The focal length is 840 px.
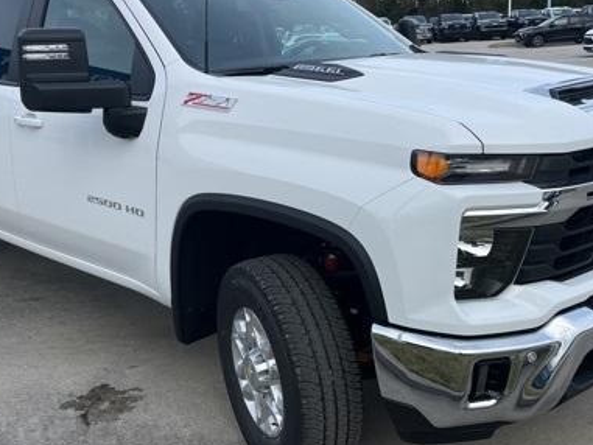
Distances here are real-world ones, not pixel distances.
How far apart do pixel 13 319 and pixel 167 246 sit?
200 centimetres

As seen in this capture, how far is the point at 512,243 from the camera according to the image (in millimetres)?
2482

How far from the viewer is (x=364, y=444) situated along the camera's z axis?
342 centimetres

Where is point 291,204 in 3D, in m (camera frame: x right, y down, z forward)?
(-0.02, -0.06, 2.77)

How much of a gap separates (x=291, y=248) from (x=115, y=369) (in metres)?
1.43

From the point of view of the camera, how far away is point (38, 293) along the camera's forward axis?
539 cm

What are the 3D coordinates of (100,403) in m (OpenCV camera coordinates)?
(-0.90, 0.83, 3.83)

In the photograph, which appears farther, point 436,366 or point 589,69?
point 589,69

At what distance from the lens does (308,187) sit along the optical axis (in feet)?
8.86

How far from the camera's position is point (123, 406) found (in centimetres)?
380

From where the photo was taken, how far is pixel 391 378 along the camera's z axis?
260cm

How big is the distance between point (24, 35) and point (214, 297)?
128 cm

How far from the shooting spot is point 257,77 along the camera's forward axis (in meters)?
3.22

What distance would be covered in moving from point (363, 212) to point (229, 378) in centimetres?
111

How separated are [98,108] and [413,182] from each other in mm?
1431

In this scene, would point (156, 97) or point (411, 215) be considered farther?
point (156, 97)

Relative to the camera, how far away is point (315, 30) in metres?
3.95

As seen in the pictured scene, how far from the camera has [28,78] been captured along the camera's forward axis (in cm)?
306

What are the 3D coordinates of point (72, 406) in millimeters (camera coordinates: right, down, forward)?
(-1021, 840, 3804)

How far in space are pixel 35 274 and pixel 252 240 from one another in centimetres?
282

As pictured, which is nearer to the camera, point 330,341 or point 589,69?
point 330,341
